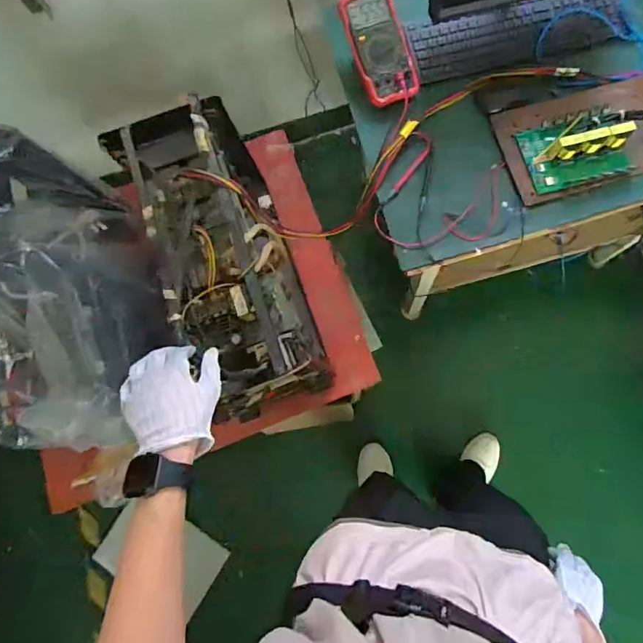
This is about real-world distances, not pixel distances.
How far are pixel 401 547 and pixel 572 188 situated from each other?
0.62 metres

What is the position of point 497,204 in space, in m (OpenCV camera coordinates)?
(0.312, -0.207, 0.772)

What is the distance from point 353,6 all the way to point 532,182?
0.45 metres

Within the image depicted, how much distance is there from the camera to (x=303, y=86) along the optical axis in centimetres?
163.8

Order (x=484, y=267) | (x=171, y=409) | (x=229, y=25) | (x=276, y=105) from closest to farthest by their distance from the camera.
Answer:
1. (x=171, y=409)
2. (x=484, y=267)
3. (x=229, y=25)
4. (x=276, y=105)

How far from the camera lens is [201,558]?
1.43 meters

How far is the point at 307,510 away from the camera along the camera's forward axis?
1559 millimetres

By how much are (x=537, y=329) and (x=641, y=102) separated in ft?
2.81

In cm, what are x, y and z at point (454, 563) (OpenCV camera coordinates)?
(15.2, 26.5, 54.6)

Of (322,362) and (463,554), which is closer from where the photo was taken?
(463,554)

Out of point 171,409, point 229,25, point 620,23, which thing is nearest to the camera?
point 171,409

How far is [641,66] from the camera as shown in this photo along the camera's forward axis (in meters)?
0.80

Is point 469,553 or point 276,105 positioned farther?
point 276,105

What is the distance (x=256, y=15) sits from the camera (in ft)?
4.83

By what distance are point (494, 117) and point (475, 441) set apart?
95.9cm

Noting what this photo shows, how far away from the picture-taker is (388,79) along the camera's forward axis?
30.74 inches

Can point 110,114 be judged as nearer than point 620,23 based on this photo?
No

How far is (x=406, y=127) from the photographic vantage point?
80.6 cm

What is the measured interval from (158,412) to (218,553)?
41.93 inches

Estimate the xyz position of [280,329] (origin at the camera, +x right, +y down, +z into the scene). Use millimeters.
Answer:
(-57, 6, 731)

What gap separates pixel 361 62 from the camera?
78.6 cm

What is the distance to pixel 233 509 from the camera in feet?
4.93

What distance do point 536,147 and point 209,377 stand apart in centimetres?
65.5
